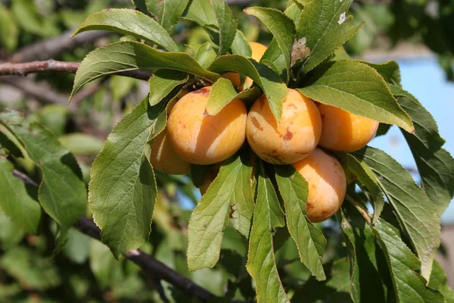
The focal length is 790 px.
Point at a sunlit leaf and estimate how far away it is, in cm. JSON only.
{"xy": [126, 180], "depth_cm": 38.6}
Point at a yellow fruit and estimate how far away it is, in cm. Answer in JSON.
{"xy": [206, 129], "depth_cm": 37.1}
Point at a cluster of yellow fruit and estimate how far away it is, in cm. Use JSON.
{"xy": [266, 139], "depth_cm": 36.7}
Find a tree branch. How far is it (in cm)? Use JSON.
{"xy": [138, 256], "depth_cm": 49.3}
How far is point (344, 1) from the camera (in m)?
0.38
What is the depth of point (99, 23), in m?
0.38
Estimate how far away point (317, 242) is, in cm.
38.3
